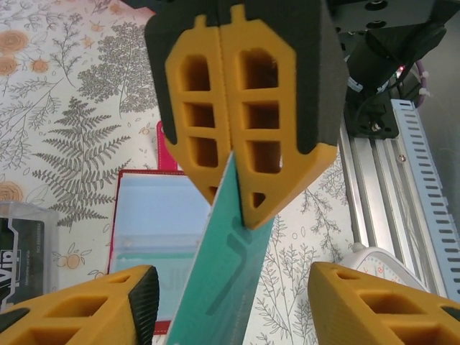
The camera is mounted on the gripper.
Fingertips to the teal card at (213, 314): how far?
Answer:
approximately 15 millimetres
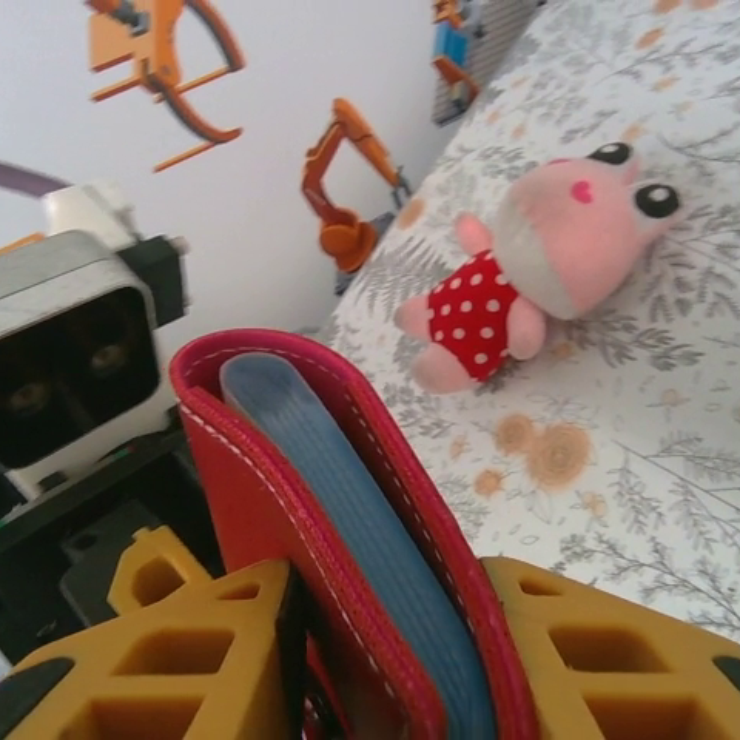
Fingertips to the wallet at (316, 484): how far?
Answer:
approximately 26 millimetres
